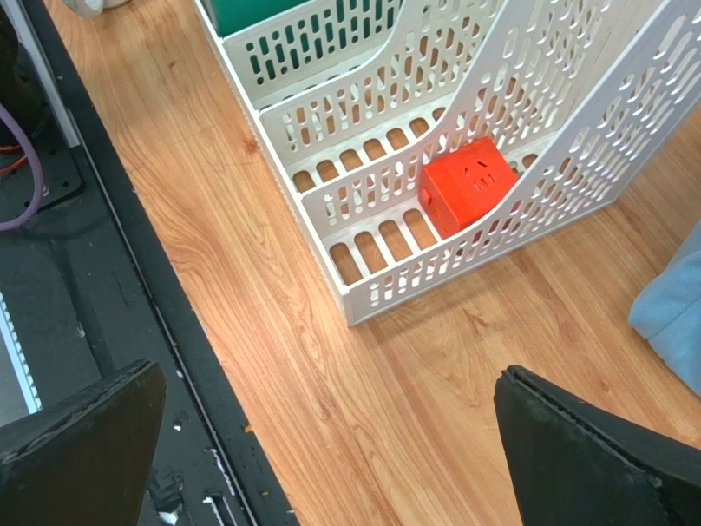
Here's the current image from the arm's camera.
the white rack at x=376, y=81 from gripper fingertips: 38 centimetres
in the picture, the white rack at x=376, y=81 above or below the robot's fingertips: above
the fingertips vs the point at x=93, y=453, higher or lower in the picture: higher
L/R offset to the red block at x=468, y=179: 10 centimetres right
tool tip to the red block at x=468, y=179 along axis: 27 centimetres
